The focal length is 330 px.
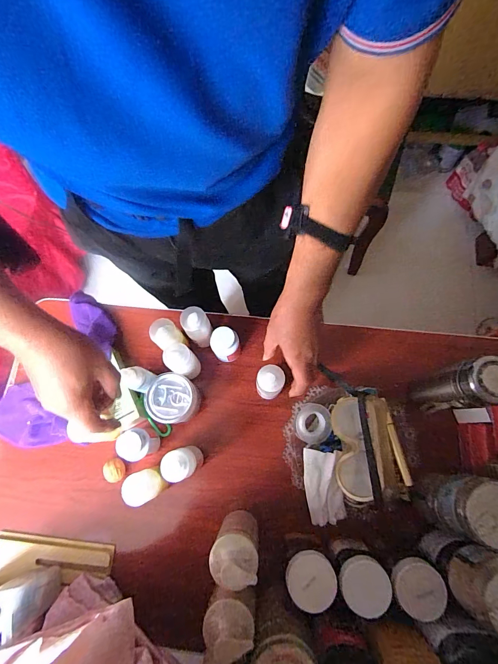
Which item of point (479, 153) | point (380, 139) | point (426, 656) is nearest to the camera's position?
point (380, 139)

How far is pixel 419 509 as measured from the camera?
0.530 m

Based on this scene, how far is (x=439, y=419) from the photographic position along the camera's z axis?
620 mm

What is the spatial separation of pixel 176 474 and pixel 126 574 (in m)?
0.209

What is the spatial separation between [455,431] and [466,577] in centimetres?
25.5

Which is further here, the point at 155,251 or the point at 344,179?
the point at 155,251

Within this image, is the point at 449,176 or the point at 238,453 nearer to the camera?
the point at 238,453

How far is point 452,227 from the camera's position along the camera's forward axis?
5.141ft

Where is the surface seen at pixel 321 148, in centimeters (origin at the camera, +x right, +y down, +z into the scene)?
(7.7, -19.4, 35.4)

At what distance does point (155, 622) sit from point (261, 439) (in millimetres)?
313

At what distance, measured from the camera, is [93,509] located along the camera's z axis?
1.850ft

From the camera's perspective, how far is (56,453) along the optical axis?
23.28 inches

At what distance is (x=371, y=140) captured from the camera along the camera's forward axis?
307mm

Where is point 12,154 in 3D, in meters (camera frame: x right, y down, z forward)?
(-0.725, -0.544, 1.025)

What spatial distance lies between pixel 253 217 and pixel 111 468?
1.581 ft

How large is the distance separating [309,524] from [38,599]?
0.405 m

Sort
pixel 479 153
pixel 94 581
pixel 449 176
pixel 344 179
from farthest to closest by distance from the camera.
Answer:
pixel 449 176
pixel 479 153
pixel 94 581
pixel 344 179

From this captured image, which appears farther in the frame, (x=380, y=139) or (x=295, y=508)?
(x=295, y=508)

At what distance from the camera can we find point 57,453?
0.591 meters

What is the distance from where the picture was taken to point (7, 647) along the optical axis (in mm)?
400

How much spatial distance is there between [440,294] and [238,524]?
1.491 metres

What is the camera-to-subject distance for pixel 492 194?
4.310 ft

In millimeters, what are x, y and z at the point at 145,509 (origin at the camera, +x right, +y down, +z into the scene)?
(-180, 309, 581)
